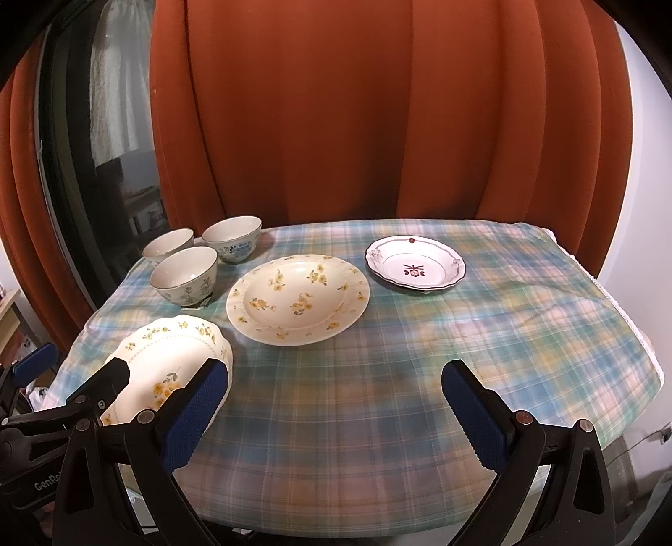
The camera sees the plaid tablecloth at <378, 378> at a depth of twenty-eight centimetres.
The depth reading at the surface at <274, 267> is forty-two centimetres.
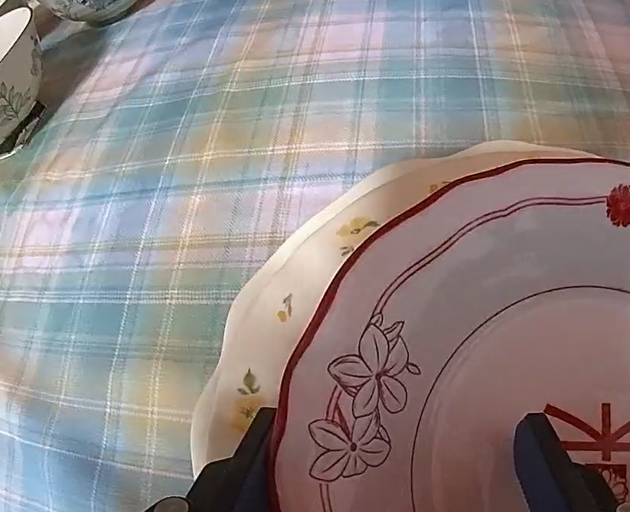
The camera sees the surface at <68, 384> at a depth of nineteen centimetres.
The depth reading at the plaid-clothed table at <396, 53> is twenty-four centimetres.
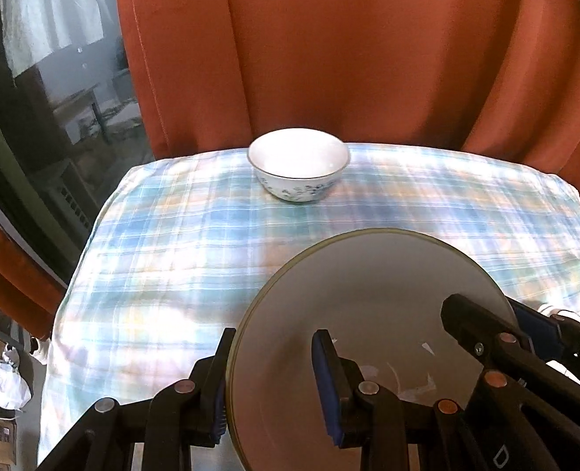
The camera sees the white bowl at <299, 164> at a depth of thirty-seven centimetres.
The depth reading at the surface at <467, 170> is forty-three centimetres.
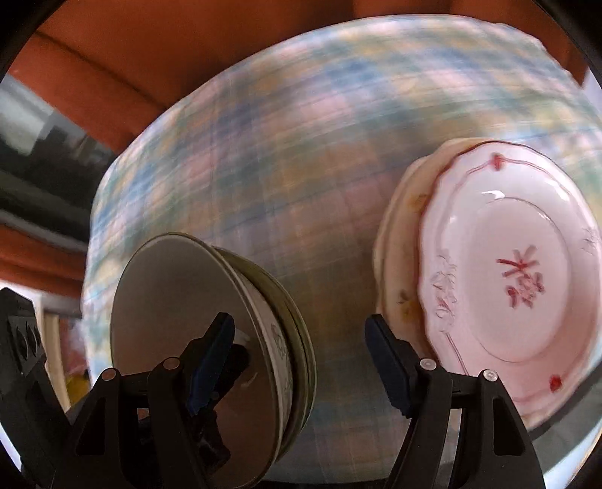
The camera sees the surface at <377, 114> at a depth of nineteen centimetres.
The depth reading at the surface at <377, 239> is thirteen centimetres.
